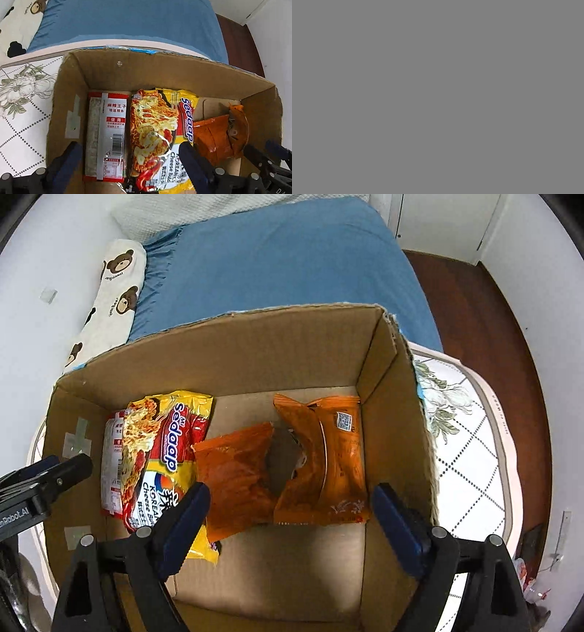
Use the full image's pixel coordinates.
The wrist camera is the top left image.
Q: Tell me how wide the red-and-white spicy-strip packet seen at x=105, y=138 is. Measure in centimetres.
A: It's about 5.6 centimetres across.
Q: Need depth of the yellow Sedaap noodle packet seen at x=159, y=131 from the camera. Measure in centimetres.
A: It's about 17.8 centimetres away.
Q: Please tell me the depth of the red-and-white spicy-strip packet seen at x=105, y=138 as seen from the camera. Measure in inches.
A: Somewhere near 7.8 inches.
